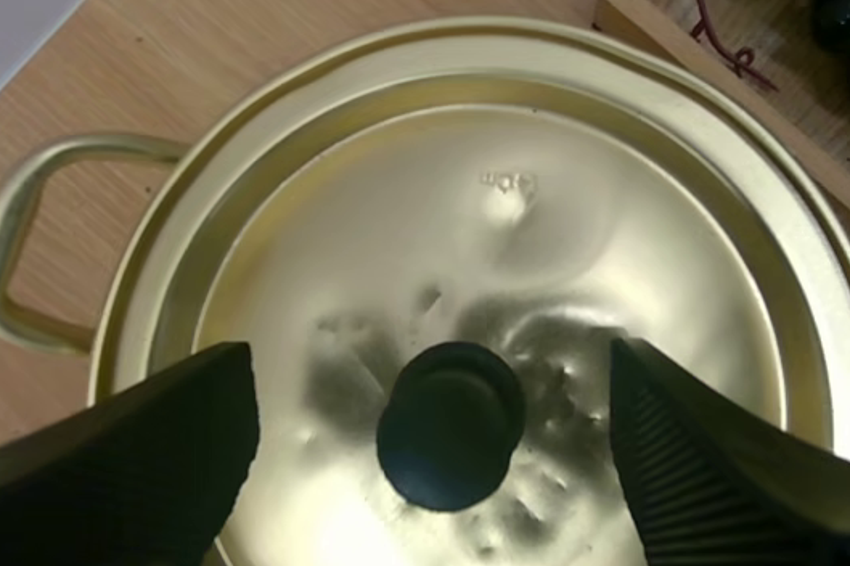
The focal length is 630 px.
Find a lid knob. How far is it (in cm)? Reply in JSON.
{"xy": [449, 423], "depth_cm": 10.8}
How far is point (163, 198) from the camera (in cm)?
14.1
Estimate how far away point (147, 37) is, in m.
0.229
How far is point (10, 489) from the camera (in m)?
0.062
